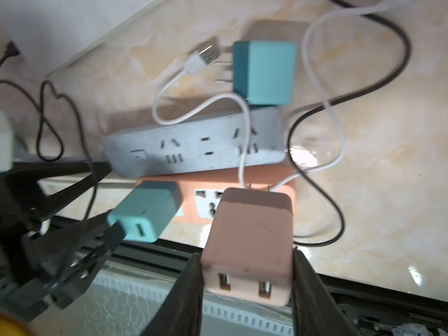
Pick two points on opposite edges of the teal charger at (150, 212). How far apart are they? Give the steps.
True size ~ 4.4 cm
Edge pixels: (130, 192), (166, 227)
Size in pixels = sqrt((166 - 130)**2 + (227 - 192)**2) = 50 px
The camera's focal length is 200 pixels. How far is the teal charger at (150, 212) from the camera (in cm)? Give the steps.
Distance from the camera = focal length * true size / size in pixels = 200 * 4.4 / 50 = 17.6 cm
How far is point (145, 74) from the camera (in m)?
0.188
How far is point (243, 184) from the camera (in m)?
0.176
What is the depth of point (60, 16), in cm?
16.7
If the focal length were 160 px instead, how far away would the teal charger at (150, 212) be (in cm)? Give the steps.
Distance from the camera = focal length * true size / size in pixels = 160 * 4.4 / 50 = 14.1 cm
